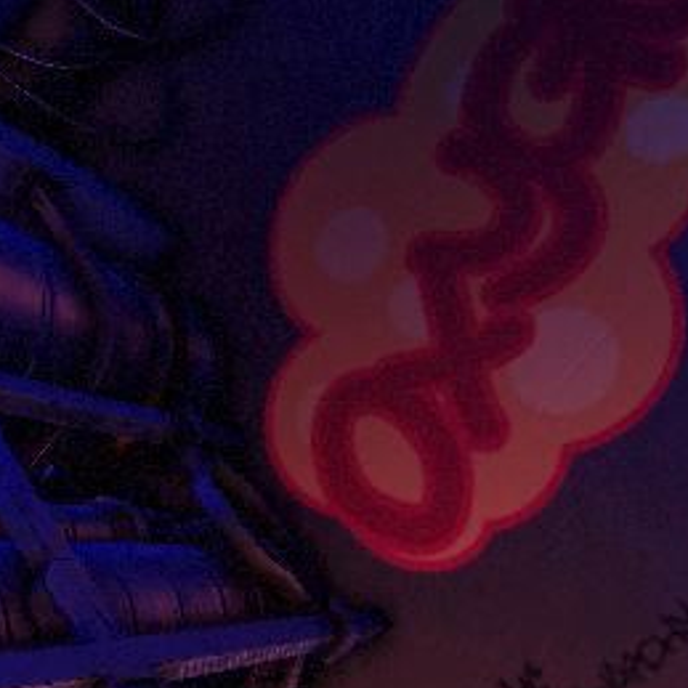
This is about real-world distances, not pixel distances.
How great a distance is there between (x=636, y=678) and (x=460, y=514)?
180 cm

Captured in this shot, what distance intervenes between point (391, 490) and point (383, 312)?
1.60 metres

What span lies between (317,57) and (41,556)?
19.6ft

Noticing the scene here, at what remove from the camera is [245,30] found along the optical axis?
30.0 feet

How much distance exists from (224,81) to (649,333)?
5115mm

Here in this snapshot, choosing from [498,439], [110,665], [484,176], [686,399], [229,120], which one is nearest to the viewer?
[110,665]

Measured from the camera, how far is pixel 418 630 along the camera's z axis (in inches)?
270

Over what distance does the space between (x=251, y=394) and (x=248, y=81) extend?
3.28 meters

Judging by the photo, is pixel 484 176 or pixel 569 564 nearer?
pixel 569 564

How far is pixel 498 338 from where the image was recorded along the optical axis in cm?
717

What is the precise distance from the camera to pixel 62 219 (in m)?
7.00

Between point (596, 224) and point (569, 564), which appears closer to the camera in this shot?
point (569, 564)

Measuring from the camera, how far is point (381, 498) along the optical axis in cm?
729

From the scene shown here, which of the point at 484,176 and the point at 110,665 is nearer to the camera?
the point at 110,665

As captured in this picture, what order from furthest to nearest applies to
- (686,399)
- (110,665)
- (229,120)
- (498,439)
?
(229,120)
(498,439)
(686,399)
(110,665)

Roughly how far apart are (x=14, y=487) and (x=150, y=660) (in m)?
1.21

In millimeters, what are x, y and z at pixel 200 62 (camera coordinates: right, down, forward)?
(-1529, -2934, 9343)

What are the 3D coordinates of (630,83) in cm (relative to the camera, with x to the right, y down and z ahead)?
(233, -207, 718)

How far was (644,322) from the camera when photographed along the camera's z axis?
6.67 m

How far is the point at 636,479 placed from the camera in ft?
21.1

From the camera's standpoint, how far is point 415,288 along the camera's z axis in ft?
25.0

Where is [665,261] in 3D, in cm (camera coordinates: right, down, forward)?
(249, -60, 672)

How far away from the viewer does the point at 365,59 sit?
840 cm
